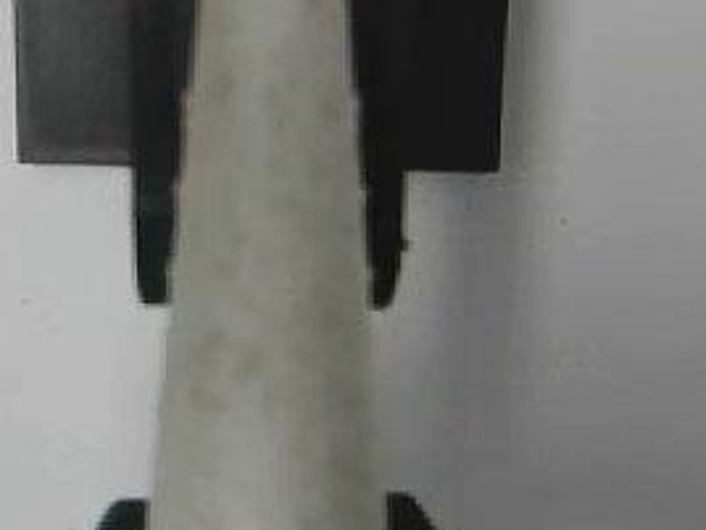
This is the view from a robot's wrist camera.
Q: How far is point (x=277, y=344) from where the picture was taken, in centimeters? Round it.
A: Somewhere near 8 cm.
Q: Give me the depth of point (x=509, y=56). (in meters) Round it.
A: 0.21 m, roughly.
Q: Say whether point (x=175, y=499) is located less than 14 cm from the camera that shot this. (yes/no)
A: Yes
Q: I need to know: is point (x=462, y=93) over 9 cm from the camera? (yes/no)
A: Yes
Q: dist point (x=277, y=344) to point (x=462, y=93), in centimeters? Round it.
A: Roughly 13 cm.
